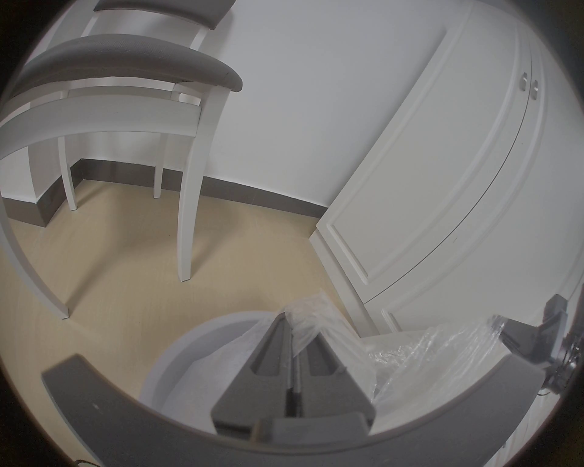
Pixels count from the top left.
Looking through the camera, point 350,209 is about 584mm away.
Seen from the camera, of point 355,316 and point 378,315 the further one is point 355,316.
Checking point 338,116 against point 315,193, the one with less depth is point 338,116.
The distance from the camera to point 248,108 is 456mm.
Along the camera's viewing axis, point 359,290 is 512mm out.
Taking depth into account, point 315,193 and point 355,316 are 657mm apart.
Taking depth into account, point 338,116 and point 359,290 are 724mm apart.
Measured in 3D, the distance from point 378,315 to point 248,108 is 836mm.
